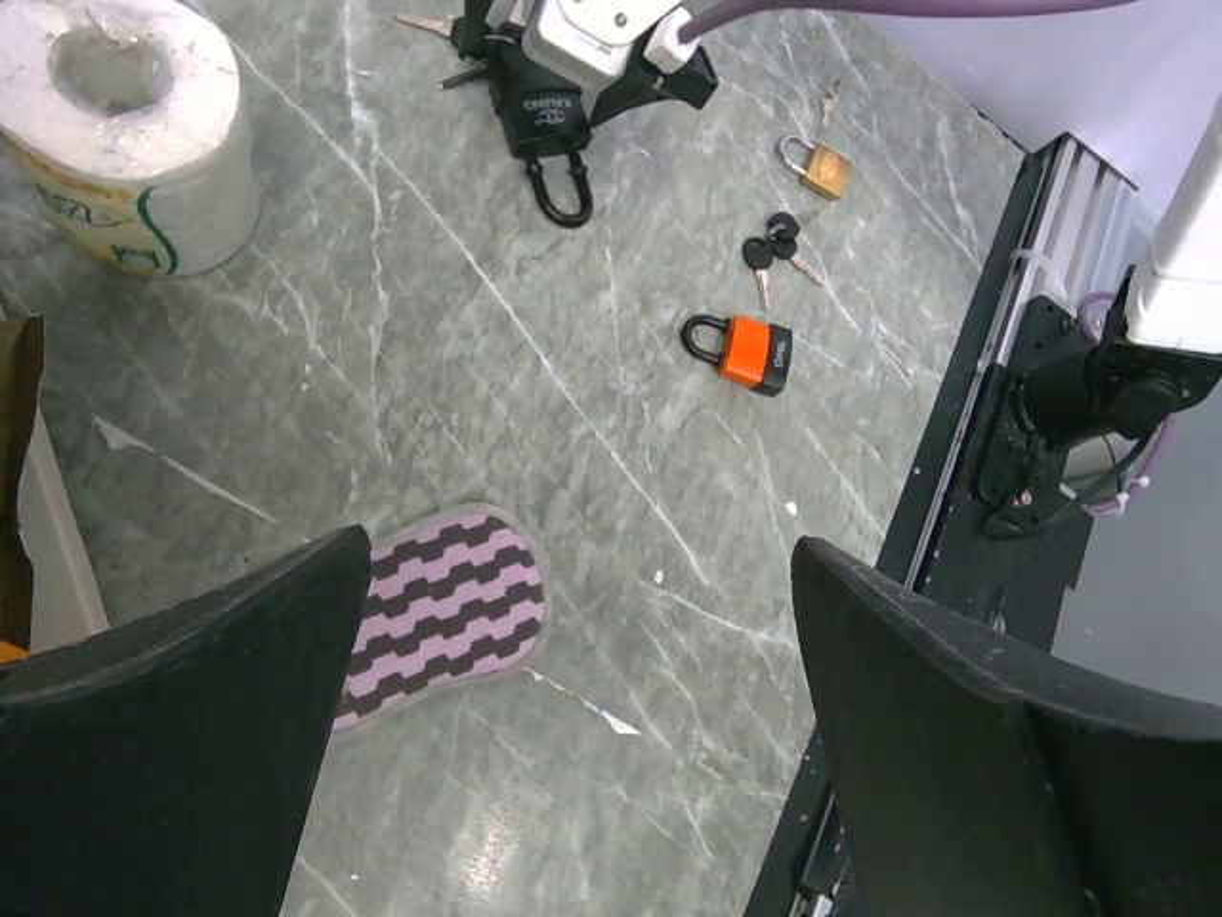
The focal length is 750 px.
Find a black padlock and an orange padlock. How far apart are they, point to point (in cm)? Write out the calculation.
Black padlock: pixel (537, 104), depth ≈ 46.1 cm
Orange padlock: pixel (757, 348), depth ≈ 48.3 cm
Offset across the image ≈ 20.4 cm
Depth offset = 48.3 - 46.1 = 2.2 cm
Straight-line distance = sqrt(offset across the image^2 + depth offset^2) = sqrt(20.4^2 + 2.2^2) = 20.5 cm
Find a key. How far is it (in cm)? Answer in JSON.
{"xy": [757, 253], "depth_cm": 52.5}
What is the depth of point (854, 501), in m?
0.508
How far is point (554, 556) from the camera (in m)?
0.428
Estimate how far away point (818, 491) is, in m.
0.500
